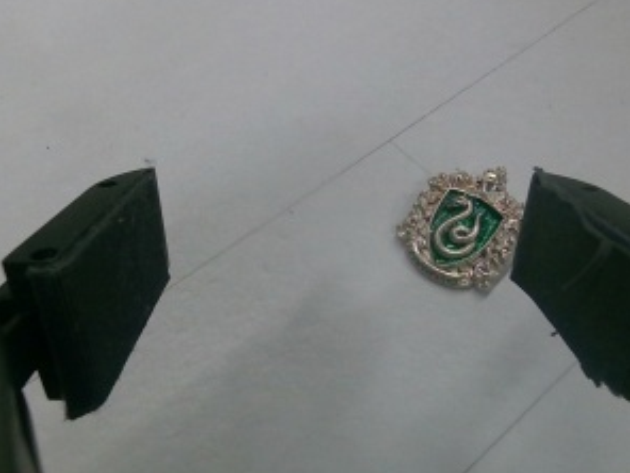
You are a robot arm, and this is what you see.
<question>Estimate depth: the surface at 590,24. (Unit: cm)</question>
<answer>19.6 centimeters</answer>
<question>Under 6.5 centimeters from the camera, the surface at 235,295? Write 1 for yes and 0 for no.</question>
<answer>0</answer>
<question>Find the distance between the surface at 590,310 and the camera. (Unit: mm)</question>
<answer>78 millimeters</answer>
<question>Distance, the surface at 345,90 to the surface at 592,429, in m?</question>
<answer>0.143 meters</answer>
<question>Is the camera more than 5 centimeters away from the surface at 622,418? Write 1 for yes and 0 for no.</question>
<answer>1</answer>
